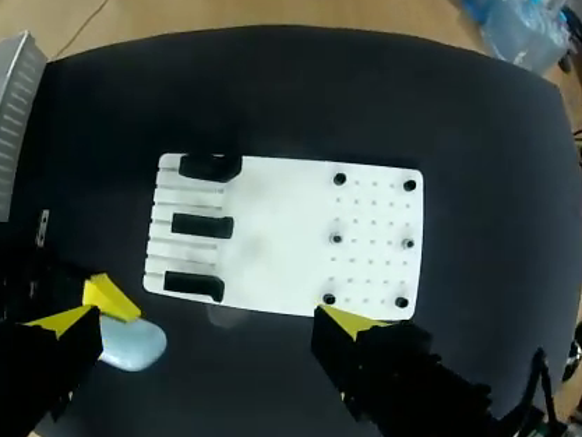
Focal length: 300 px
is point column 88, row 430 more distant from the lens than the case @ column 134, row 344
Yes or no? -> yes
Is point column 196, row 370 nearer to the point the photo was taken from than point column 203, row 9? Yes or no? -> yes
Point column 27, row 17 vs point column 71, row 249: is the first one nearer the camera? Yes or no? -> no
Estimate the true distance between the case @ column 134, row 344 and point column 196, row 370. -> about 17.7 centimetres
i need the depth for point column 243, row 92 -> about 32.0 centimetres
